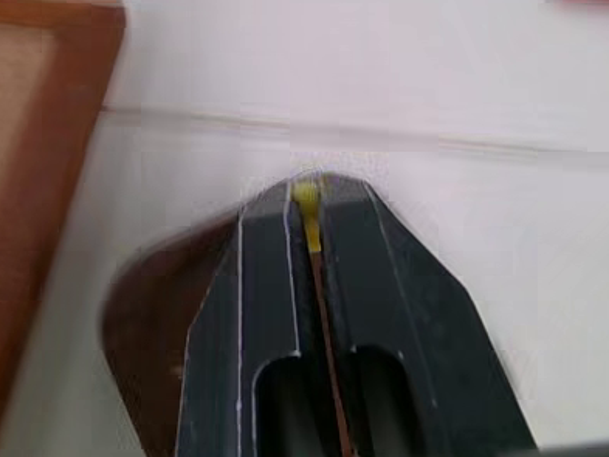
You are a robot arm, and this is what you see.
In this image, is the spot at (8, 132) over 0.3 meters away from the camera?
no
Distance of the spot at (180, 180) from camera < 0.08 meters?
no
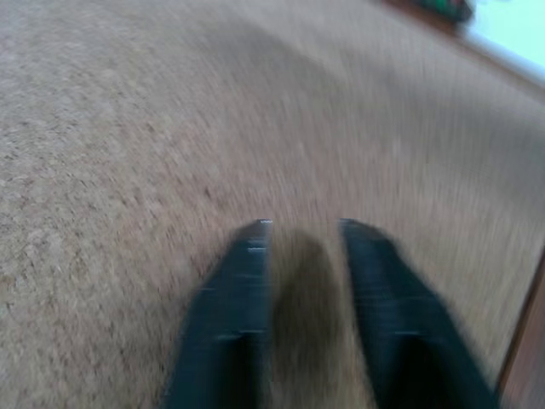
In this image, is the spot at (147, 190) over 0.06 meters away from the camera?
yes
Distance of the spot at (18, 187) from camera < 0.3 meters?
yes
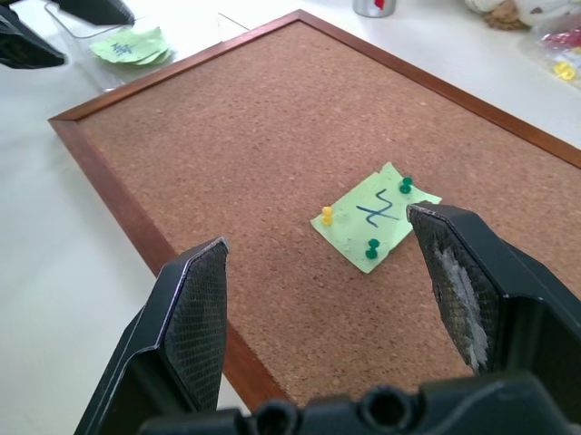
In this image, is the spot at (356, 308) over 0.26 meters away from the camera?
no
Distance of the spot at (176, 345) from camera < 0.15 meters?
yes
